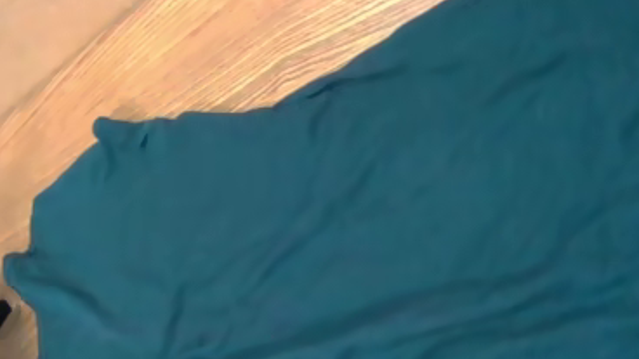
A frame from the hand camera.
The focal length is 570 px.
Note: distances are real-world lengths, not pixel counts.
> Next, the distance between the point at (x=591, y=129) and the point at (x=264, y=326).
9.1 in
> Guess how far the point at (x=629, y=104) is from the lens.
11.2 in
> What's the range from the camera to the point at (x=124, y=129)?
20.3 in
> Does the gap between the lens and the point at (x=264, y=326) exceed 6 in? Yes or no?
Yes
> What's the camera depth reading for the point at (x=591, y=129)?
11.5 in
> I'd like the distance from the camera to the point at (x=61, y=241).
21.6 in
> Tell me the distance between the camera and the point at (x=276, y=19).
17.1 in
